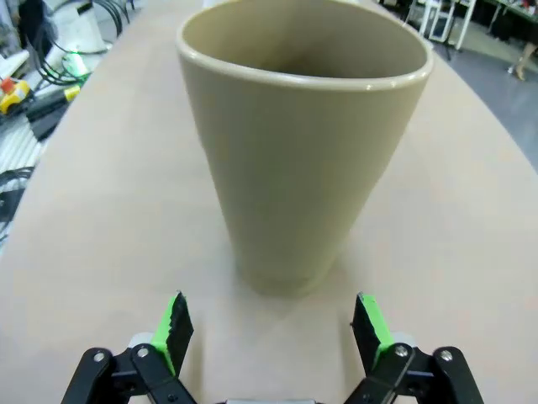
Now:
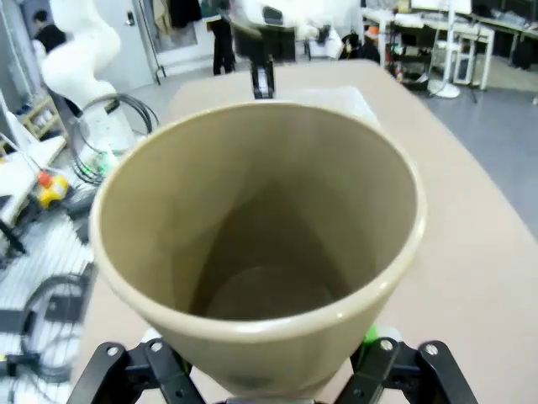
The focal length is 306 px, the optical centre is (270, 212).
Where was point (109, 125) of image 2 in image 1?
[80, 27]
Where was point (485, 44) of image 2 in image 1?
[466, 7]
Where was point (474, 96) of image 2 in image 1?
[448, 53]
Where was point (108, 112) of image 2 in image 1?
[80, 12]
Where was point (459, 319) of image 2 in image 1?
[447, 182]
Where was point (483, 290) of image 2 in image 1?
[469, 163]
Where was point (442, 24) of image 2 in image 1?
out of view
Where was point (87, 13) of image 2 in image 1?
out of view
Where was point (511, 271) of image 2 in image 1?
[495, 154]
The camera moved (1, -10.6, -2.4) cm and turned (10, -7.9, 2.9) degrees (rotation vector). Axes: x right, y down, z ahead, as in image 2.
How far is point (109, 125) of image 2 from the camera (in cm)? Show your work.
Match in image 1: (80, 27)
Lens distortion: too large to triangulate
Estimated depth ≈ 69.9 cm
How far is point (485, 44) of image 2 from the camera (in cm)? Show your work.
Match in image 1: (466, 7)
Lens distortion: too large to triangulate
Estimated depth ≈ 229.1 cm
